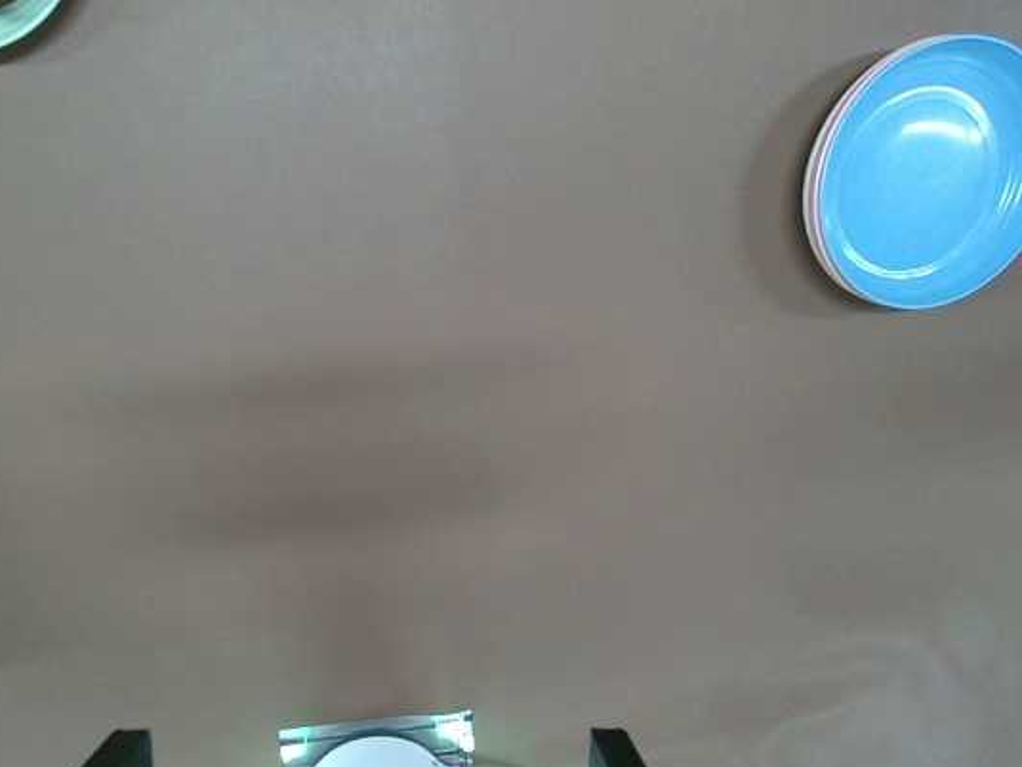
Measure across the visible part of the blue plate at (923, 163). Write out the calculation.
Actual size: about 20.1 cm
Edges: (920, 46), (920, 308)
Apparent size = 308 - 46 = 262 px
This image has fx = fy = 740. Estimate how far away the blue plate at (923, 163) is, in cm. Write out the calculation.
Distance = focal length * actual size / apparent size = 740 * 20.1 / 262 = 56.8 cm
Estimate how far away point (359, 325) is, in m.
0.59
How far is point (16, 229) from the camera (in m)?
0.54
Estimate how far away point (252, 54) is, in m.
0.52
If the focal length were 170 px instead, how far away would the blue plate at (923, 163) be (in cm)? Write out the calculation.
Distance = focal length * actual size / apparent size = 170 * 20.1 / 262 = 13.0 cm
